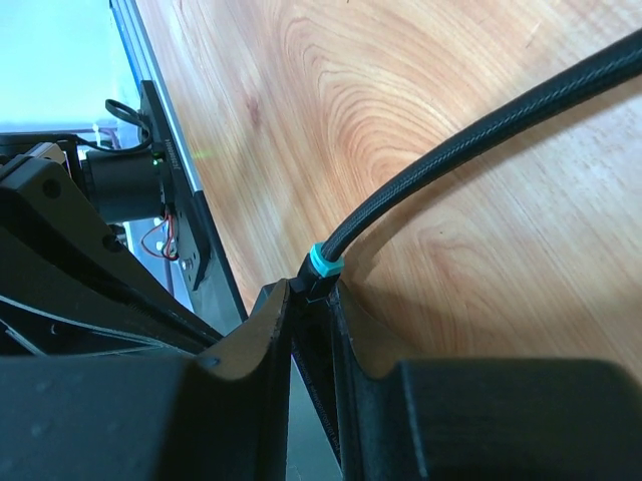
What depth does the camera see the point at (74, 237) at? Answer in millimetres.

The point at (74, 237) sits about 157 millimetres away.

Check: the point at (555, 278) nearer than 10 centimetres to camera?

yes

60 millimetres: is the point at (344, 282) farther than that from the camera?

yes

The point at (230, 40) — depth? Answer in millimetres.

About 199 millimetres from the camera.

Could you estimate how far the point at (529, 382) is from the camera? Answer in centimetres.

The point at (529, 382) sits about 3.3 centimetres away.

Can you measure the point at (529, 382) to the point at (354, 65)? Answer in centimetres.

~11.0 centimetres

